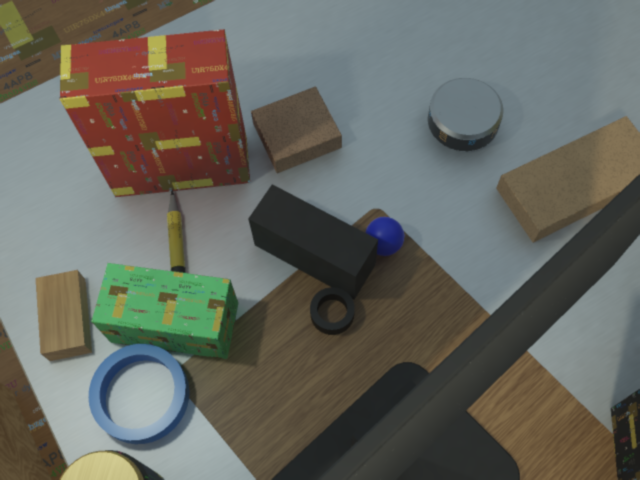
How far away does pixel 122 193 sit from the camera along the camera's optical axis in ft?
3.008

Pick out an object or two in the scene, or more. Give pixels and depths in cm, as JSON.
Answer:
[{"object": "can", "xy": [465, 114], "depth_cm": 91.8}]

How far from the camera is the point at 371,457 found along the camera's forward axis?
34.6 centimetres

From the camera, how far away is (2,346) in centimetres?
173.3

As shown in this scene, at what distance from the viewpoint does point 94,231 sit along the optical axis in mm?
907

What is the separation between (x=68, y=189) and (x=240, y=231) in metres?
0.211

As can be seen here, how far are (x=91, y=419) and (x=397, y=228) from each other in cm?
37.7

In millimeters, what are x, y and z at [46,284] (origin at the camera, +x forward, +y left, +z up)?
(851, 292, -48)

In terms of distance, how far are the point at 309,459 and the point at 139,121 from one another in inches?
14.73

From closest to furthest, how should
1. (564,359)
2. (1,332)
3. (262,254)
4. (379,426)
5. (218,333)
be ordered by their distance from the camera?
(379,426) < (218,333) < (564,359) < (262,254) < (1,332)

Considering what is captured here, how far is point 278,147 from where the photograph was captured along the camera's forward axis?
35.89 inches

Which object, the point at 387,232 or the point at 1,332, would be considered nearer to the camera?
the point at 387,232

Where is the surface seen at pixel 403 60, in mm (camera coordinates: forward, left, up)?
(993, -104, 224)

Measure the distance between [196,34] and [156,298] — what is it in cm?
26.1

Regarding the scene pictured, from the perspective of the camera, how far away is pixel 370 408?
0.809m

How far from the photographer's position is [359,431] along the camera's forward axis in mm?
533

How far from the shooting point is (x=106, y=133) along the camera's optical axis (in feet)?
2.623

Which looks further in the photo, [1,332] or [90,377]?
[1,332]
